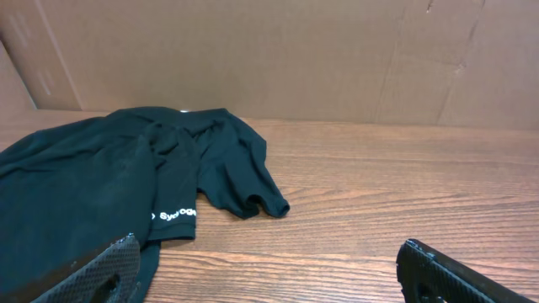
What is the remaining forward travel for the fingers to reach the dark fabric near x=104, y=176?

25.4 centimeters

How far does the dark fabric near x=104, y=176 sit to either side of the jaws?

23.2 centimeters left

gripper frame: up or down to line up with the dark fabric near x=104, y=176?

down

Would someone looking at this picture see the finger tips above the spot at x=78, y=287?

yes

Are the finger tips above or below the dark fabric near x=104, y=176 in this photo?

below

